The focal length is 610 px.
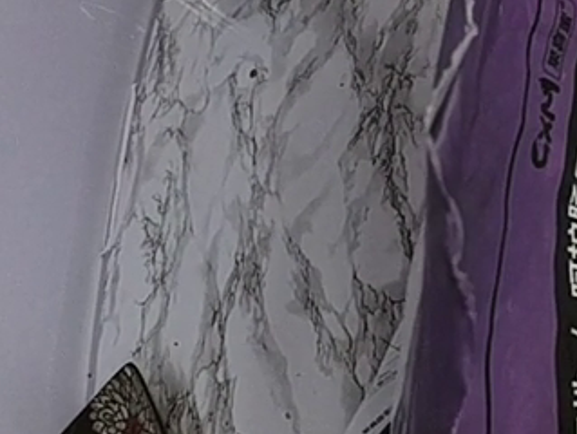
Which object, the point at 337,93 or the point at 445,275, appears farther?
the point at 337,93

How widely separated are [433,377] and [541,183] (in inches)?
1.80

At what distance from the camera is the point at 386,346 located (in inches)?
16.62

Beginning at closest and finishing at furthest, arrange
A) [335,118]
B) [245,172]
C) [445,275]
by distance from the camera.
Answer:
[445,275]
[335,118]
[245,172]

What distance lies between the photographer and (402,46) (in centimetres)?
49.1

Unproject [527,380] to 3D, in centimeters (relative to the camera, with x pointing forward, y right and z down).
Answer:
(10.2, 4.2, 3.0)

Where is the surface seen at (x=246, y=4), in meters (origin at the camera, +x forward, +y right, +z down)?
(0.657, -0.051, -0.235)

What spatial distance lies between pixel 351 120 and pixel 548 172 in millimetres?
397

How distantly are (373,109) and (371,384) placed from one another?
0.719ft

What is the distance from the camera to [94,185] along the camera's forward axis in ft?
2.39

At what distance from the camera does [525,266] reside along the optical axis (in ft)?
0.35

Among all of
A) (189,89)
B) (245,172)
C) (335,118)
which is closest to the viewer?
(335,118)

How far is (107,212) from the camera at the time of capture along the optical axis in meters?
0.72

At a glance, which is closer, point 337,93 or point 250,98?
point 337,93

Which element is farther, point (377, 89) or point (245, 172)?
point (245, 172)

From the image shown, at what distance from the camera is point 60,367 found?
0.66 meters

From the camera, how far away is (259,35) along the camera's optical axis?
2.044 feet

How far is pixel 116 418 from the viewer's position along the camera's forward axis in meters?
0.58

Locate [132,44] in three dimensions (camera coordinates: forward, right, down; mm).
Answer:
(798, -218, -230)

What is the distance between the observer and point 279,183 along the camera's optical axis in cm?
53.6

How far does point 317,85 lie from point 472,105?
0.45 m

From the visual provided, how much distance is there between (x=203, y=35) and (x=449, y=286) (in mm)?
652

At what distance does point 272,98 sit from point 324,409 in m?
0.29
